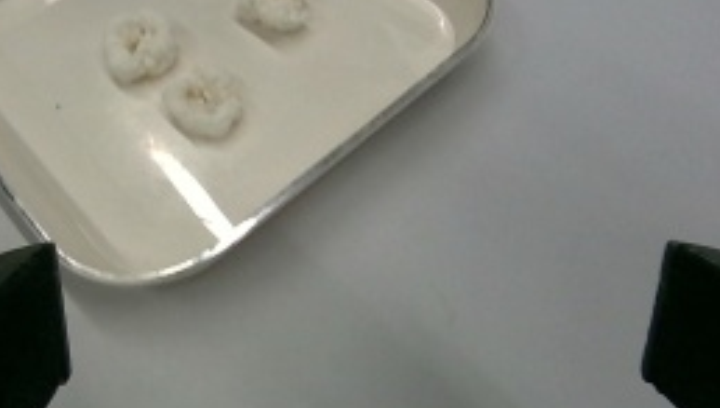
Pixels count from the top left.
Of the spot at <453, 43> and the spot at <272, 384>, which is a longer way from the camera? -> The spot at <453, 43>, by depth.
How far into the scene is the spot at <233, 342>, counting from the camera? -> Looks like 149 mm.
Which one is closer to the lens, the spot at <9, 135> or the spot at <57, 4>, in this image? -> The spot at <9, 135> is closer to the camera.
